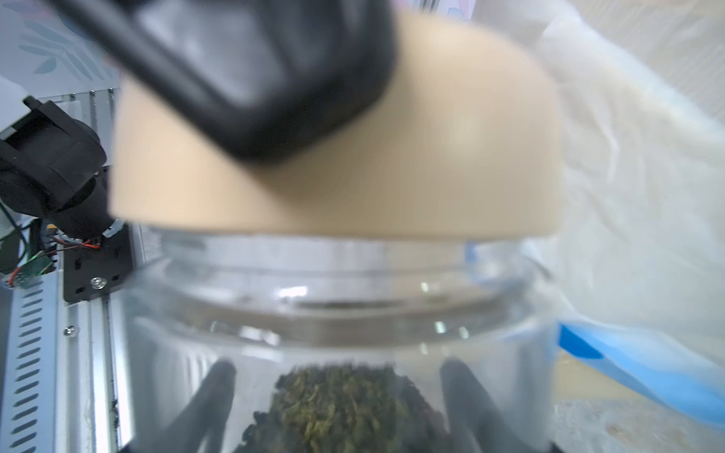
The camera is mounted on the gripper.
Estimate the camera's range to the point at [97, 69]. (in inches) About 18.5 in.
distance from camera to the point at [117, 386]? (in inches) About 10.0 in.
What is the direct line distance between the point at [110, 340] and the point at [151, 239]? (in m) About 0.120 m.
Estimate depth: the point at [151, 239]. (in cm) About 34.1 cm.
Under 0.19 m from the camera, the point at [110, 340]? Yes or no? No.
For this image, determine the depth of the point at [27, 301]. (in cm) About 27.9 cm.
